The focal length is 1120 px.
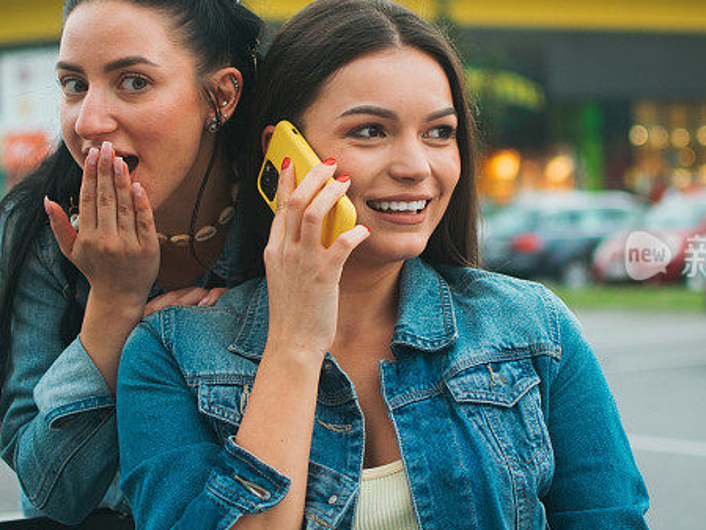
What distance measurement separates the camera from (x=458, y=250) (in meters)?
1.94

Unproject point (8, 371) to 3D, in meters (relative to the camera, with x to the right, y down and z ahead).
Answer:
(-0.57, 0.18, 1.85)

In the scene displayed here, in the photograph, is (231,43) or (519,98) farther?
(519,98)

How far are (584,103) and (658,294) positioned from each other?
10509mm

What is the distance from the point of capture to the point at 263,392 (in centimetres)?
146

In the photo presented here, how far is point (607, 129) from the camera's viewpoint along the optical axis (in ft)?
83.6

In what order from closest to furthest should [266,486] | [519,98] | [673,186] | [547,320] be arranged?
1. [266,486]
2. [547,320]
3. [519,98]
4. [673,186]

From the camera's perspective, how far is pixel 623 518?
1.60 metres

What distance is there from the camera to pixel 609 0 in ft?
77.0

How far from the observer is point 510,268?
2417 mm

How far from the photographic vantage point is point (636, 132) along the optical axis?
84.2 ft

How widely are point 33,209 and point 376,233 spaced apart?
2.08 feet

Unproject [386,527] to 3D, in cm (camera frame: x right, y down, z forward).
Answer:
(5, 37, 157)

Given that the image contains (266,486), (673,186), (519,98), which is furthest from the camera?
(673,186)

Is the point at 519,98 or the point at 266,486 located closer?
the point at 266,486

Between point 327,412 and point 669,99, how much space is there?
83.2 ft

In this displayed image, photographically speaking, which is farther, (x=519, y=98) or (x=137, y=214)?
(x=519, y=98)

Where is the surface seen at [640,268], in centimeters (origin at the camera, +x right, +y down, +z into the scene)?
(339, 4, 1325)

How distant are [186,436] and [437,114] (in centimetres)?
59

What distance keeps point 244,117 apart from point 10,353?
551 millimetres

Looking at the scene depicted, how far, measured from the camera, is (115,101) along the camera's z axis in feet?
5.47

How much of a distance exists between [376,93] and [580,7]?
2279cm

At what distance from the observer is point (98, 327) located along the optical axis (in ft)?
5.43
